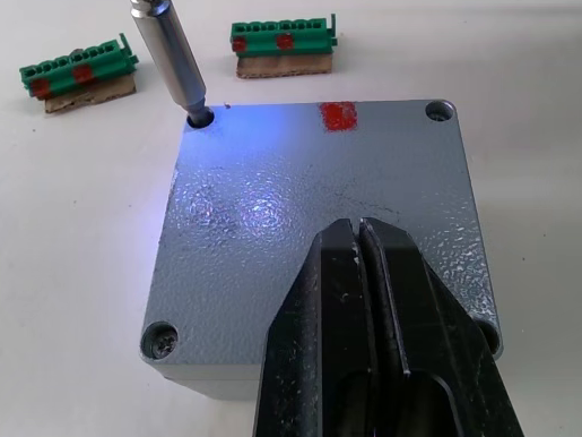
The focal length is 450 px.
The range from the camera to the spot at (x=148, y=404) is 14.4 centimetres.
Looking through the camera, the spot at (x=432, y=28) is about 21.4 centimetres away.
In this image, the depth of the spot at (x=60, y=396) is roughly 14.7 centimetres.
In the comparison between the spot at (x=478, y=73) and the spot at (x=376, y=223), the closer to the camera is the spot at (x=376, y=223).
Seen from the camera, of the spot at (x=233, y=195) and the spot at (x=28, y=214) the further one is the spot at (x=28, y=214).
